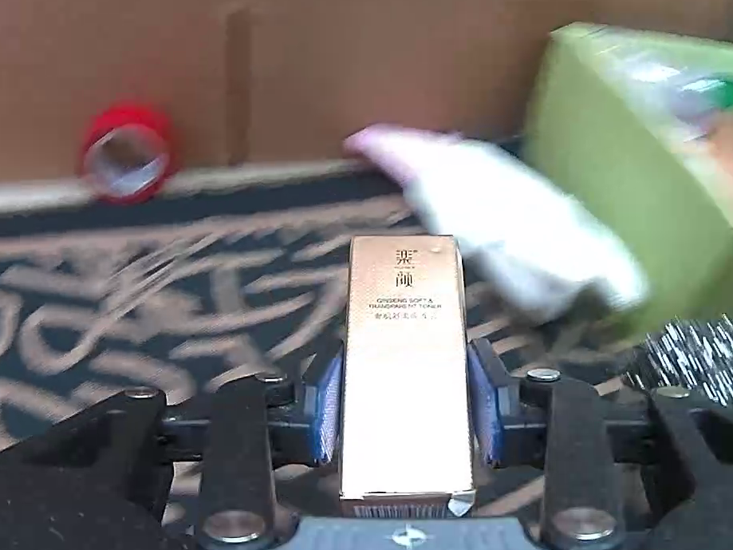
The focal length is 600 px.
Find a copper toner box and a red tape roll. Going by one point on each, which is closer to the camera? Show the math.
Copper toner box: pixel (405, 369), depth: about 12.9 cm
Red tape roll: pixel (127, 152), depth: about 26.7 cm
Compare the depths: 12.9 < 26.7
Closer: copper toner box
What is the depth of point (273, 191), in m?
0.289
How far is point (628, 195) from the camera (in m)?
0.257
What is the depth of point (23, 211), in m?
0.242
